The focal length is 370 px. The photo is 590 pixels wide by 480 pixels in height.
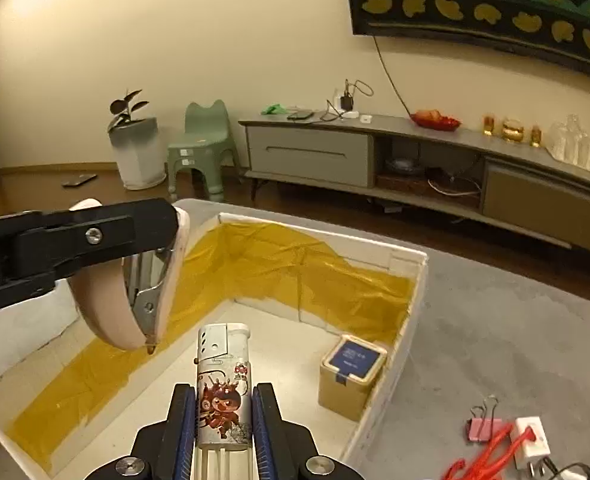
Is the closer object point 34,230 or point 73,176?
point 34,230

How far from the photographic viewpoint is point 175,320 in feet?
1.17

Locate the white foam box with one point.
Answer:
(409, 286)

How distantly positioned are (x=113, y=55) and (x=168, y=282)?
2.83 m

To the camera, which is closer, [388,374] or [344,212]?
[388,374]

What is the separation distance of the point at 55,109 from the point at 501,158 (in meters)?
3.50

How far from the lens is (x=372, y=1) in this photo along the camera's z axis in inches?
54.83

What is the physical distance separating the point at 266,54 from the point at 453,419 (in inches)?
76.67

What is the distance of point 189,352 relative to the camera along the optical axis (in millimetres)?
370

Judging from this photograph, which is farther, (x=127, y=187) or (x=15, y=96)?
(x=15, y=96)

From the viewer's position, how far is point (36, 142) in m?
3.18

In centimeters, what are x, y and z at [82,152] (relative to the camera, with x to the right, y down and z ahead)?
(-187.8, -87.5, 290.9)

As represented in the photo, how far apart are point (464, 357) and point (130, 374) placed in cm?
34.6

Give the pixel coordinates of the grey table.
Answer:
(553, 358)

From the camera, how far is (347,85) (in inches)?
68.18

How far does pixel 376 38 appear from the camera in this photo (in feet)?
5.09

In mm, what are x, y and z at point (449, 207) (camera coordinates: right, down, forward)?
(652, -153, 1452)

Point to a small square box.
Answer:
(352, 376)

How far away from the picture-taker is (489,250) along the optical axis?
4.753 ft

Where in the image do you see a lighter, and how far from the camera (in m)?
(224, 412), 0.104 m

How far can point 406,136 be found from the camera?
1.40 meters
